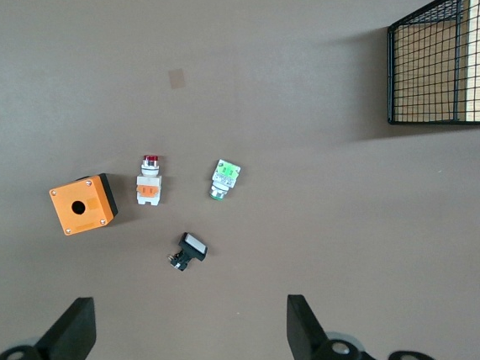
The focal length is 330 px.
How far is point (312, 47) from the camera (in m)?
0.524
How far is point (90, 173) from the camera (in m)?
0.558
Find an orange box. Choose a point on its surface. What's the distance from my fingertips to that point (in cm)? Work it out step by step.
Where the fingertips would meet: pixel (193, 303), depth ~ 16.4 cm
Orange box: pixel (85, 205), depth ~ 50.2 cm
Forward = object depth - fingertip depth = 50.2 - 16.4 = 33.8 cm
Right of the fingertips ~ -18.8 cm
Down from the fingertips ~ -2.3 cm
Distance = sqrt(forward**2 + right**2 + down**2) = sqrt(33.8**2 + (-18.8)**2 + (-2.3)**2) = 38.7 cm
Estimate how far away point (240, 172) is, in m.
0.559
